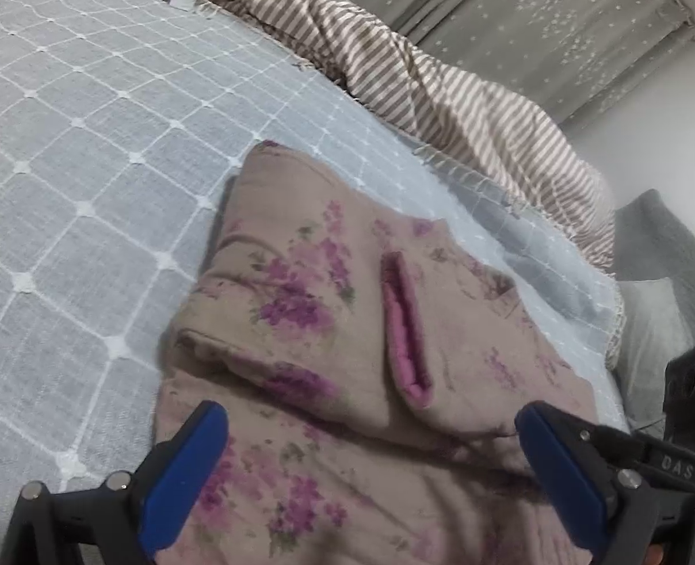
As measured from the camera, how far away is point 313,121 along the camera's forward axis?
0.463 meters

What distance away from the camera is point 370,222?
305 millimetres

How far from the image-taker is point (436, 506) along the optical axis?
17.8 centimetres

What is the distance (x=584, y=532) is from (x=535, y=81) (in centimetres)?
258.1

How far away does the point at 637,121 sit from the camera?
163.6 centimetres

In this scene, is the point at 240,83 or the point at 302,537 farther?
the point at 240,83

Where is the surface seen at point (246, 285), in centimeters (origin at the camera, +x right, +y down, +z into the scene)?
(-5.5, 0.1, 18.7)

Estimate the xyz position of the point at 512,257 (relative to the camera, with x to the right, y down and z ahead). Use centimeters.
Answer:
(37.2, -6.2, 74.1)

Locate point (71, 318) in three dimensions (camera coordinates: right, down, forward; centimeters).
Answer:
(-14.2, 1.5, 13.9)

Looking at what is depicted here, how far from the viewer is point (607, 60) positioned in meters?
1.604

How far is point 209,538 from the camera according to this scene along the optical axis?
0.329ft

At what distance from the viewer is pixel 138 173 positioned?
0.219 metres

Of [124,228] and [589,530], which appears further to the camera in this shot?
[124,228]

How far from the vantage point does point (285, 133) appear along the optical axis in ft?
1.282

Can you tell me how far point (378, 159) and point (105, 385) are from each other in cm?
50.2

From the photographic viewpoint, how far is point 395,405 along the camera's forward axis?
188 mm

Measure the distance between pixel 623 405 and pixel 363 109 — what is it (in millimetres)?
1168

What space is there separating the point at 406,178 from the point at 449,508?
1.657 ft

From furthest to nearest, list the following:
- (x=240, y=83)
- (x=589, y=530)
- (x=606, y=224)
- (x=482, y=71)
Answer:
(x=482, y=71)
(x=606, y=224)
(x=240, y=83)
(x=589, y=530)

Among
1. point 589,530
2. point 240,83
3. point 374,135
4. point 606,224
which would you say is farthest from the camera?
point 606,224

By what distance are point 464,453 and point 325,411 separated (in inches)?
4.02

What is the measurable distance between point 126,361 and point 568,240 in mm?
954

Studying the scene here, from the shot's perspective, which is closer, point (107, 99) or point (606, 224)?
point (107, 99)
